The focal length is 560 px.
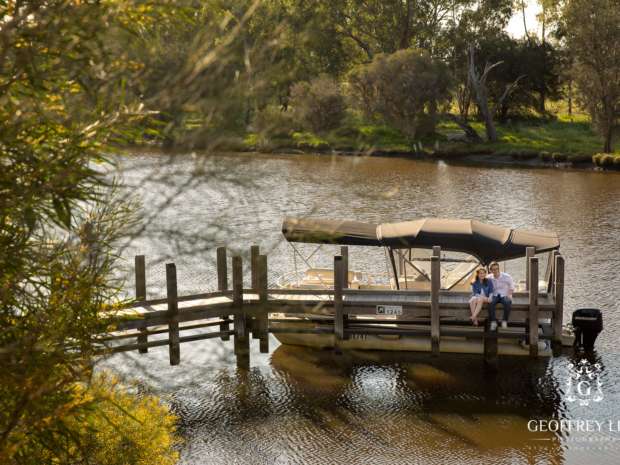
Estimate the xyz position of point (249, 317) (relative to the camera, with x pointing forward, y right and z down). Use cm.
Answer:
(1262, -135, 190)

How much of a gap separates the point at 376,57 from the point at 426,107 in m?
6.92

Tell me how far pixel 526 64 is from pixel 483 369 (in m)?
49.3

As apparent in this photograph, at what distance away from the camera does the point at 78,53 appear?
3.59 metres

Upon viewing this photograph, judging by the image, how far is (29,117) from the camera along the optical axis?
11.5 feet

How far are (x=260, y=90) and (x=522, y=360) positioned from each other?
12.5 m

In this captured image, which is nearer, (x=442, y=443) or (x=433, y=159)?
(x=442, y=443)

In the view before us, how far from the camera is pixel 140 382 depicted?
12.1 meters

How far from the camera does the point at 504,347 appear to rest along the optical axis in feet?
45.1

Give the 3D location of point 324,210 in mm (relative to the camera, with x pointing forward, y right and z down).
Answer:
(27903, 696, -1101)

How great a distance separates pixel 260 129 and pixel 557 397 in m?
11.5

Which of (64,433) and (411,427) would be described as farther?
(411,427)

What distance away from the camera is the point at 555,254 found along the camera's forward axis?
13.3 metres

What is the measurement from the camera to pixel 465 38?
59042mm

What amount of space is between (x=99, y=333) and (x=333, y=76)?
6407cm

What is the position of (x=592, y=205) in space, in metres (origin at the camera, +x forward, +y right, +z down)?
(31.45, 15.61, -1.49)

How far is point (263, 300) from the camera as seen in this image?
11964 millimetres

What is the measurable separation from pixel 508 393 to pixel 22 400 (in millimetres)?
11112

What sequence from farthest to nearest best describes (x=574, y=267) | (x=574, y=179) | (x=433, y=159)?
(x=433, y=159)
(x=574, y=179)
(x=574, y=267)

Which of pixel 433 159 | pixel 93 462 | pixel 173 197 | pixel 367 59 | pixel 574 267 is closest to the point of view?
pixel 173 197

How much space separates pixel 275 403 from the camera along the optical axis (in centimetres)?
1179

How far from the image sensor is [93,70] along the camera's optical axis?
350cm

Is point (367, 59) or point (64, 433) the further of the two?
point (367, 59)
